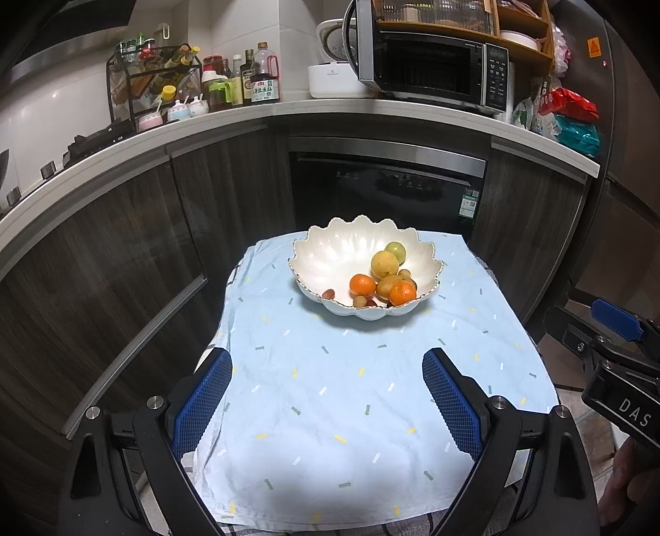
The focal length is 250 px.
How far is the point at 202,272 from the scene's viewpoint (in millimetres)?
614

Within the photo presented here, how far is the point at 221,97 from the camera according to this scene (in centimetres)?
65.7

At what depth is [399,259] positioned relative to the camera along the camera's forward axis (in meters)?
0.503

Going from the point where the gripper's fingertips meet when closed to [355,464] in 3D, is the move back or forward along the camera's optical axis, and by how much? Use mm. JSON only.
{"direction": "forward", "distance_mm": 109}

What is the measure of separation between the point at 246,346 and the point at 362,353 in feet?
0.594

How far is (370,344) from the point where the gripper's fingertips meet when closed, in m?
0.272

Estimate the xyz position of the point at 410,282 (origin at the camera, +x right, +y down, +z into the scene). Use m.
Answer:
(0.151, 0.004, 0.440)

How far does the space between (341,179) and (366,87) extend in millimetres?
386

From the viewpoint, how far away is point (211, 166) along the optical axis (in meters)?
0.530

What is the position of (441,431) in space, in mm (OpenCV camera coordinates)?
(149, 195, 261)

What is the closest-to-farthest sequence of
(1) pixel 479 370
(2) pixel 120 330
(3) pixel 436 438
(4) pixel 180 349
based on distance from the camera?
(3) pixel 436 438 → (1) pixel 479 370 → (2) pixel 120 330 → (4) pixel 180 349

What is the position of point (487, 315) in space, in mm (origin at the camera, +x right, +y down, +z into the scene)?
(303, 66, 404)

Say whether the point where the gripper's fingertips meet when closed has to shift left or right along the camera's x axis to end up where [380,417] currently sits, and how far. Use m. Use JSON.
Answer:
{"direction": "right", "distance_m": 0.070}

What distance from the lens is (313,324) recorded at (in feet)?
1.370

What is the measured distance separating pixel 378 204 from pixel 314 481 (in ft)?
2.297

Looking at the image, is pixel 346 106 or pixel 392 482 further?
pixel 346 106

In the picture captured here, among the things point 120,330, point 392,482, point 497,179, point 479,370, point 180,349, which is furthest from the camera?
point 180,349

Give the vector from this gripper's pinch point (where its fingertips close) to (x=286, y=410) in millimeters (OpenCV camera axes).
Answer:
(-52, 136, 170)

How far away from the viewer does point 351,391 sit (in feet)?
1.060

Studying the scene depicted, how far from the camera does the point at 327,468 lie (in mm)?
237

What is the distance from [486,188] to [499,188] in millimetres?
39

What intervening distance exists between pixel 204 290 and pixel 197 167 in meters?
0.326

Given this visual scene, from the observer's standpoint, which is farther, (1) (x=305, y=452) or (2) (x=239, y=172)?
(2) (x=239, y=172)

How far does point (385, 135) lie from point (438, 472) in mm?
716

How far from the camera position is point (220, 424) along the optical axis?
27.5 centimetres

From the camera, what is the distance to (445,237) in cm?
59.9

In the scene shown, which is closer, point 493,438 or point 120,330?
point 493,438
